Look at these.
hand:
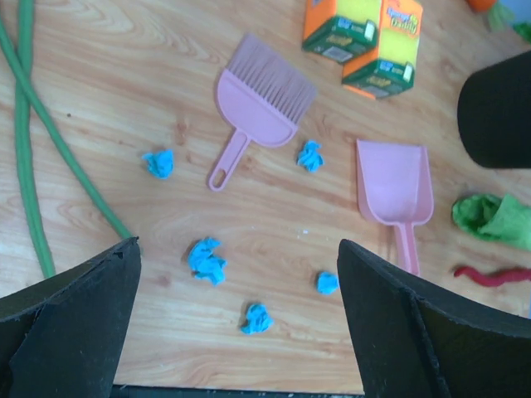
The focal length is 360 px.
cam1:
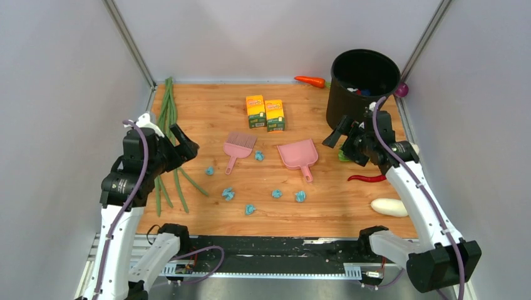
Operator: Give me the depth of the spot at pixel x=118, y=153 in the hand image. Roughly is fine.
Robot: 0.37 m
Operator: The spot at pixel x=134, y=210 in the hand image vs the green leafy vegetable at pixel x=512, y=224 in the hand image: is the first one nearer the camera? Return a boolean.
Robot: true
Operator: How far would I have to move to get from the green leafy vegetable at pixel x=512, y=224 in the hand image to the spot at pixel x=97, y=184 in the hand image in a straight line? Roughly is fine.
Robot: 0.62 m
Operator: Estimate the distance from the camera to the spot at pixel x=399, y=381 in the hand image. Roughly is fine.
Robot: 0.09 m
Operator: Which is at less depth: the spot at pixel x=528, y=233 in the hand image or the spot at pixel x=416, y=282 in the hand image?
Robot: the spot at pixel x=416, y=282 in the hand image
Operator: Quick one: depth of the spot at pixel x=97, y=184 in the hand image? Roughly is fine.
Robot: 0.36 m
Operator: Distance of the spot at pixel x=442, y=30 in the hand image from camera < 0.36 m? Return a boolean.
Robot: false
